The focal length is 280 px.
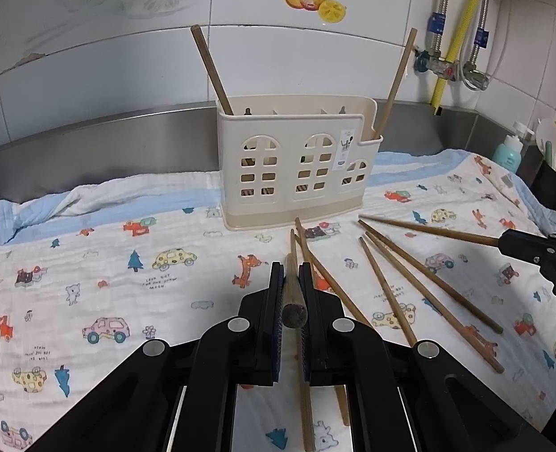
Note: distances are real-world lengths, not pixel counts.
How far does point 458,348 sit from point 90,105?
20.74 inches

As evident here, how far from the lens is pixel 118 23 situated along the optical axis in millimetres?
226

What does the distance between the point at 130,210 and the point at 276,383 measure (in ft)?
0.907

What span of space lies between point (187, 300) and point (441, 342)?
0.253m

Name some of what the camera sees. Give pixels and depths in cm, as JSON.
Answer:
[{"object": "cream utensil holder", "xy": [298, 163], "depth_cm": 28.3}, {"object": "printed cloth", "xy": [80, 270], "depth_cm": 25.3}]

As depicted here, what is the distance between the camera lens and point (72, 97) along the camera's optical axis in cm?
26.3

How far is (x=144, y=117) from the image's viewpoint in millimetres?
303

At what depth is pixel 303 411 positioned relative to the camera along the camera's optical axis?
0.596 ft

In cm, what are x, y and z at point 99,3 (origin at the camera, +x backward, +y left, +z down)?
(-19.6, 22.6, -26.1)

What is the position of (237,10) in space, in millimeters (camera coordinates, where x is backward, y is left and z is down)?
(-271, 57, -273)

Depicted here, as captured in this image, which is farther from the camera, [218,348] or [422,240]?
[422,240]

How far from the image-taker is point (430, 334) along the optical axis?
9.06 inches

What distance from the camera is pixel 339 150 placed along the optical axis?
11.29 inches

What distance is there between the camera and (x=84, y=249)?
275mm

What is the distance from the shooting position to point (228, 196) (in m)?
0.297

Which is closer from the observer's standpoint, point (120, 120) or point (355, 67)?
point (120, 120)

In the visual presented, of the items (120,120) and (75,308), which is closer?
(75,308)

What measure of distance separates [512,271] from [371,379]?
0.397 meters
